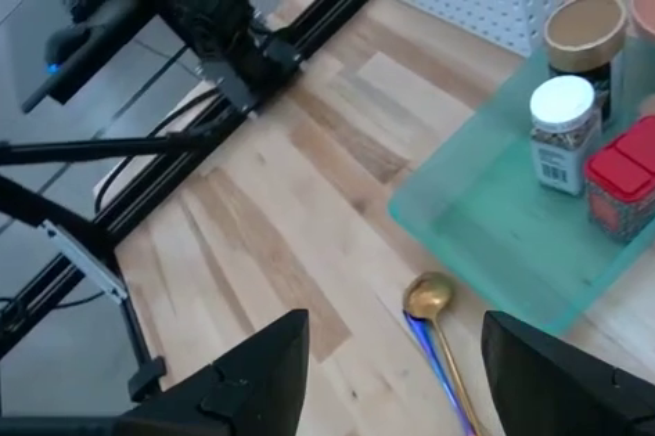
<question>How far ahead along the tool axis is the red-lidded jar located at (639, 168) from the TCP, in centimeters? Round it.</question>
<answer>Approximately 22 centimeters</answer>
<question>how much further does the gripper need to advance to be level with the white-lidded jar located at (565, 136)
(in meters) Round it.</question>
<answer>Approximately 0.26 meters</answer>
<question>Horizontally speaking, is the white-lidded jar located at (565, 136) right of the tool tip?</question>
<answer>Yes</answer>
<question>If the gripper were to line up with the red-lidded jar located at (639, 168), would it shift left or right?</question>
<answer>Right</answer>
